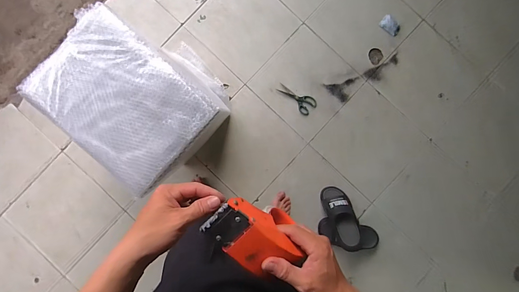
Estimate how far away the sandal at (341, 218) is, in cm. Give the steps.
Opposite edges: (339, 188), (339, 246)
Real span across the view ≈ 25.1 cm
Span in the image = 246 - 188 = 58 px
Focal length ≈ 280 px
Distance from the camera = focal length * real span / span in the image = 280 * 25.1 / 58 = 121.2 cm
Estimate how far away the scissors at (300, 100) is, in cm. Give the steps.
Opposite edges: (281, 84), (309, 111)
Real span across the view ≈ 18.5 cm
Span in the image = sqrt((309 - 281)^2 + (111 - 84)^2) = 39 px
Distance from the camera = focal length * real span / span in the image = 280 * 18.5 / 39 = 132.8 cm
